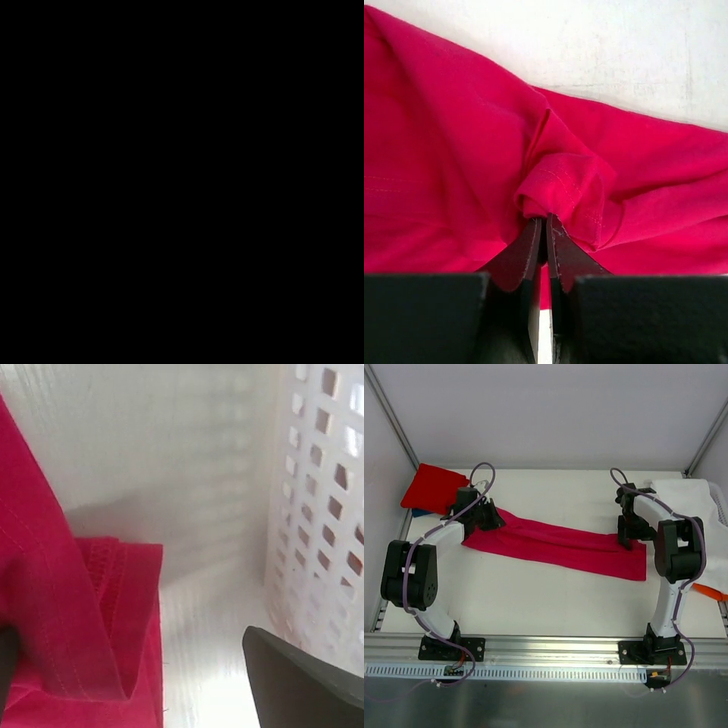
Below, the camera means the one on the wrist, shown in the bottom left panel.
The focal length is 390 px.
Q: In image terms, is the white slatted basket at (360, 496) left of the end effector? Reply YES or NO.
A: NO.
